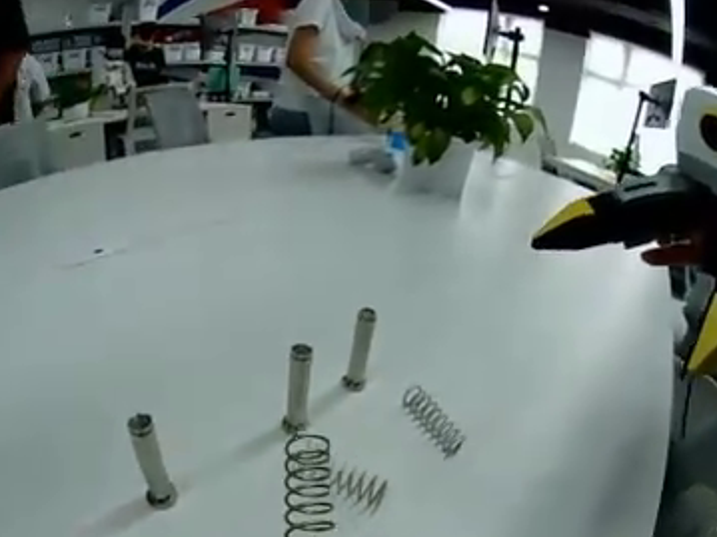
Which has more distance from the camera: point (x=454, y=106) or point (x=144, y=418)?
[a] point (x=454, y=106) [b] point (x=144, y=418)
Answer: [a] point (x=454, y=106)
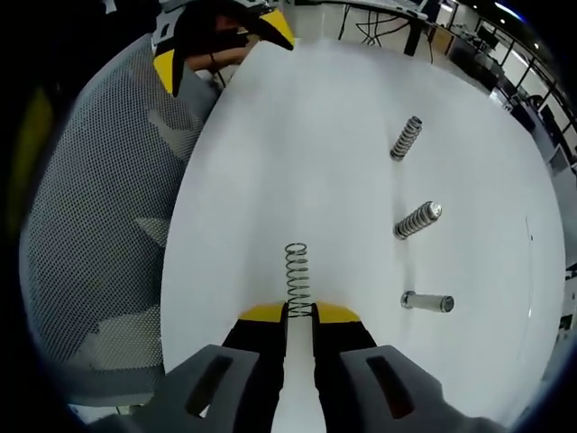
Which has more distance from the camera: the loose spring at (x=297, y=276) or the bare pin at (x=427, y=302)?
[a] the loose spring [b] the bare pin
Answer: [a] the loose spring
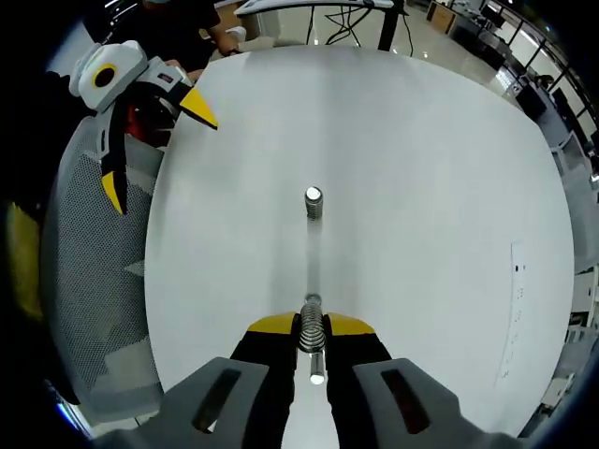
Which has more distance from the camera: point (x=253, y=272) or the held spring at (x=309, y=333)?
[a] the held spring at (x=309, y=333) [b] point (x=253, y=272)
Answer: [b] point (x=253, y=272)
